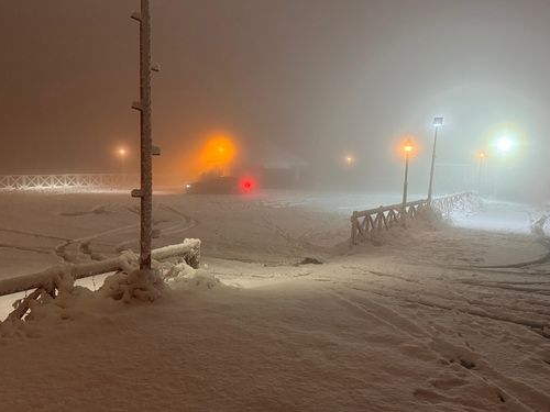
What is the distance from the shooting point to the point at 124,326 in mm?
4645

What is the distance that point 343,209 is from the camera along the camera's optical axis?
26.3 metres

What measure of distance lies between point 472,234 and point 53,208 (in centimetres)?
2016

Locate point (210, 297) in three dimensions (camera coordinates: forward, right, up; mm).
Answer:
(5814, -875, -1251)

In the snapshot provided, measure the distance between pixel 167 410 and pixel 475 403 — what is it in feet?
8.26

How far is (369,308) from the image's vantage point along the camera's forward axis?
613 centimetres

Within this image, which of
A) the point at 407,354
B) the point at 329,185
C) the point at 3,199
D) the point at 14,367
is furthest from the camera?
the point at 329,185

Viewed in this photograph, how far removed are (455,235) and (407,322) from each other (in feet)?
40.1

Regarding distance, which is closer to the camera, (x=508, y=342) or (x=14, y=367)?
(x=14, y=367)

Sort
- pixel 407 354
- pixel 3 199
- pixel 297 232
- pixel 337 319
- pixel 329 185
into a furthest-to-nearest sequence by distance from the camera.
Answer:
pixel 329 185 > pixel 3 199 > pixel 297 232 > pixel 337 319 > pixel 407 354

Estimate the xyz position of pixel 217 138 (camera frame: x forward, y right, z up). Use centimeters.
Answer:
(6301, -851, 995)

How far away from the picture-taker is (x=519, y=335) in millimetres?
5482

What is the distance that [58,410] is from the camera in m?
3.09

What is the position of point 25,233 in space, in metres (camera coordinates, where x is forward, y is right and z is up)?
(16.35, -9.37, -1.04)

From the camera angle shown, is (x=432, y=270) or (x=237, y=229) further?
(x=237, y=229)

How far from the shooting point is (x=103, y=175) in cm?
4567

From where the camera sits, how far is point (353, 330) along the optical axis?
16.6 ft

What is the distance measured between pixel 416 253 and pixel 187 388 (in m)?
10.7

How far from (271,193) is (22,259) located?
2778 centimetres

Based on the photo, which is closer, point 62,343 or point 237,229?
point 62,343

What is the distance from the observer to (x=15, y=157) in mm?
79349

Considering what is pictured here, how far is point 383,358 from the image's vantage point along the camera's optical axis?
13.8 ft

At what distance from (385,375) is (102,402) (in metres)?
2.39
